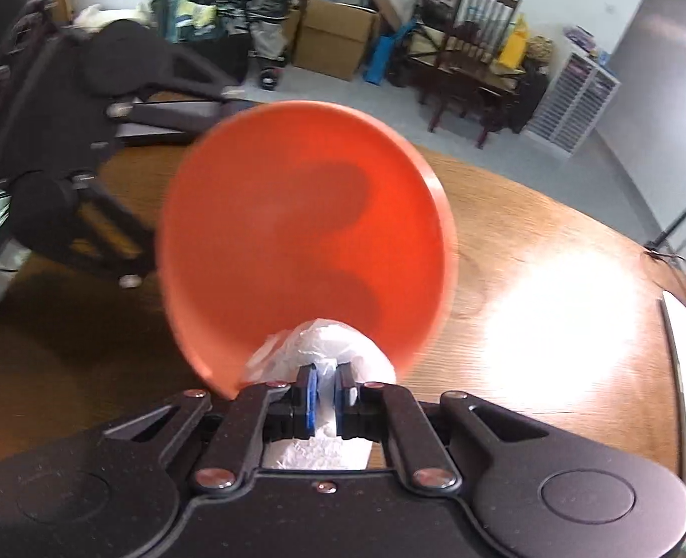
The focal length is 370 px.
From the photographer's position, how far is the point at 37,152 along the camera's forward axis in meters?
0.14

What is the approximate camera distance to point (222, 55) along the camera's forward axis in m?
0.97

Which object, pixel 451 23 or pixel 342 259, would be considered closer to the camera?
pixel 342 259

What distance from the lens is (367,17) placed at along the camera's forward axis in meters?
1.96

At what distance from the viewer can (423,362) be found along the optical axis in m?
0.28

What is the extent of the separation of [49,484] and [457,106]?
2788 mm

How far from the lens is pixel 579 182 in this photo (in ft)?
8.36

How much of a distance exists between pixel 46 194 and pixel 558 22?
3.42m

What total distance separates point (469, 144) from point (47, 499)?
2.60 metres

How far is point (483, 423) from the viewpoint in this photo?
7.4cm

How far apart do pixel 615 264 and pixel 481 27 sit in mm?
2390

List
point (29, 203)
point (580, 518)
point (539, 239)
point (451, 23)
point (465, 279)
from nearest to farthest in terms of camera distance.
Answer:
point (580, 518) → point (29, 203) → point (465, 279) → point (539, 239) → point (451, 23)

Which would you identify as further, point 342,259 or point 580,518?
point 342,259

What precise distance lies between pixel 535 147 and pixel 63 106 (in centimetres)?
321.4

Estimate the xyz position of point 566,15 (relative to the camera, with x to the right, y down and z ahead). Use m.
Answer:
(1.838, -2.112, 2.043)

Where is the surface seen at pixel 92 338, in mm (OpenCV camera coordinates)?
(-175, 42, 218)

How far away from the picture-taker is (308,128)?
164 millimetres

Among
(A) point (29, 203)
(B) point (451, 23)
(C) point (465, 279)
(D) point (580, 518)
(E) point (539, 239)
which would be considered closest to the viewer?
(D) point (580, 518)

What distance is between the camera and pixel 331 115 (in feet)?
0.52

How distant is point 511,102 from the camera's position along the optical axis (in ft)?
7.23

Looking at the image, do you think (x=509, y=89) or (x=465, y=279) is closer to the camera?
(x=465, y=279)

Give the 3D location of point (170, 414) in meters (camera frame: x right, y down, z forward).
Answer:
(-0.040, 0.032, 0.078)

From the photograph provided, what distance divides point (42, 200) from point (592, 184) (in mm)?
3506
